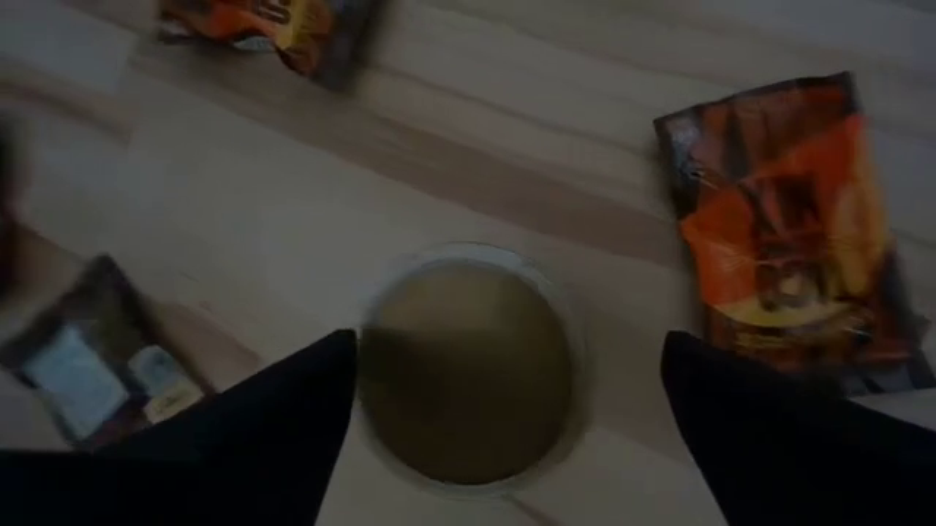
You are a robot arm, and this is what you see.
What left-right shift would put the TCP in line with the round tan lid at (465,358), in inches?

Left 0.5 inches.

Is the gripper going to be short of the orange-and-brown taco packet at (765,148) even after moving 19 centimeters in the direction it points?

No.

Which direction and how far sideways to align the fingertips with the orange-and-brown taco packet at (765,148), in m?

Right 0.104 meters.

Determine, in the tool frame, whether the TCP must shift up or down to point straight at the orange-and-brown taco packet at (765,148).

Up.

